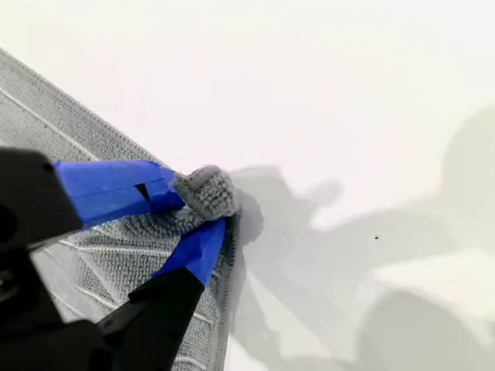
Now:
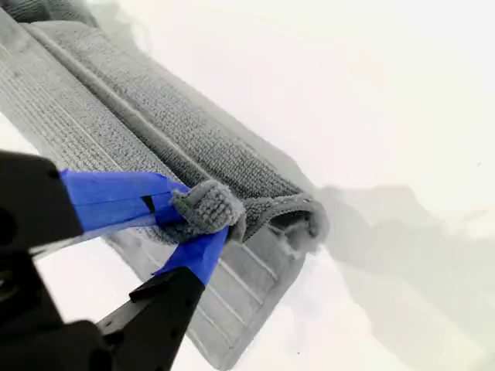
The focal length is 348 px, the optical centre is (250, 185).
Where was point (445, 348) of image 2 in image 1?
out of view
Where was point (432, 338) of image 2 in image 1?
out of view
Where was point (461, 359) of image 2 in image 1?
out of view
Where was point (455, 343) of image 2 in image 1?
out of view
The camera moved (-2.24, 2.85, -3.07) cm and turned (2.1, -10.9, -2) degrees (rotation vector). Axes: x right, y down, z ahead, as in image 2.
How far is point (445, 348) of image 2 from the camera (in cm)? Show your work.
Same point in image 1: out of view, so can't triangulate
Depth by eye ≈ 17.2 cm
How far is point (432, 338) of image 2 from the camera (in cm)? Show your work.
Same point in image 1: out of view, so can't triangulate
Depth by eye ≈ 17.4 cm
